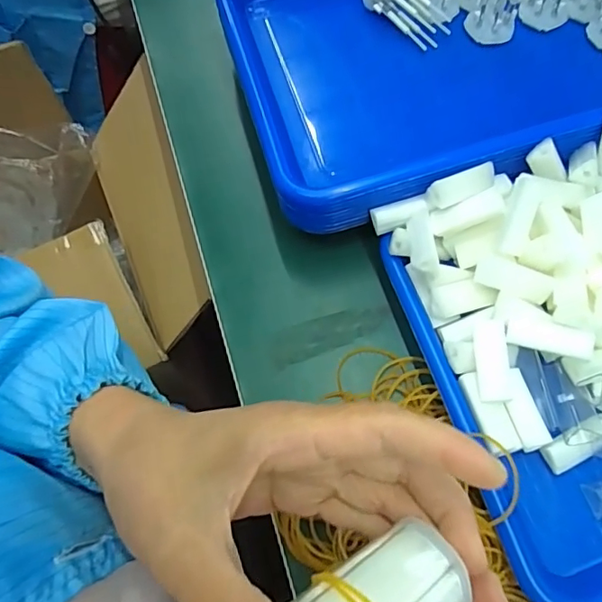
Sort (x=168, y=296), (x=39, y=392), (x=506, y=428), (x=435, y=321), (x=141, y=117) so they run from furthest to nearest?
(x=168, y=296), (x=141, y=117), (x=435, y=321), (x=506, y=428), (x=39, y=392)

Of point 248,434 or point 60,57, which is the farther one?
point 60,57

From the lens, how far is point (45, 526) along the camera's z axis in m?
0.22

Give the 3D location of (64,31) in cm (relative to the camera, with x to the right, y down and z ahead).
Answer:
(-41.9, -48.1, 92.2)

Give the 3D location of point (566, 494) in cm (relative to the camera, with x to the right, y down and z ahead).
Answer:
(15.1, 10.9, 29.0)

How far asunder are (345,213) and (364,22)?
7.66 inches

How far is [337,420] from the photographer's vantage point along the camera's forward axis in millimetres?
186

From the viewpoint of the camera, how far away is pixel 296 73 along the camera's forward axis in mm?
396

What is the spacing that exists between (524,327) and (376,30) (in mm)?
275

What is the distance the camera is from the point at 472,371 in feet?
0.98

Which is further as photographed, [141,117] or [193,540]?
[141,117]

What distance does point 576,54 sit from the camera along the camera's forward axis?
37.6 centimetres

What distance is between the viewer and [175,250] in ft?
2.72

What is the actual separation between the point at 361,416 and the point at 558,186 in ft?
0.72

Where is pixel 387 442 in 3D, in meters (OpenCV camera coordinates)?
(0.031, 0.048, 0.181)

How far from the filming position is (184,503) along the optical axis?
19.0 centimetres

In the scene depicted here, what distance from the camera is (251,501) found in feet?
0.78

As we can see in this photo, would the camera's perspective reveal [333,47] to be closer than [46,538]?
No

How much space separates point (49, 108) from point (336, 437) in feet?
2.00

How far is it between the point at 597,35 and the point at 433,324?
0.28 m

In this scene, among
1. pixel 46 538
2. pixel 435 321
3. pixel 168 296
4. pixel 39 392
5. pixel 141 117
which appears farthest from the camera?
pixel 168 296

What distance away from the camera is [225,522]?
19.0cm

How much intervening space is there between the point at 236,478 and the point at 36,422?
0.11 meters
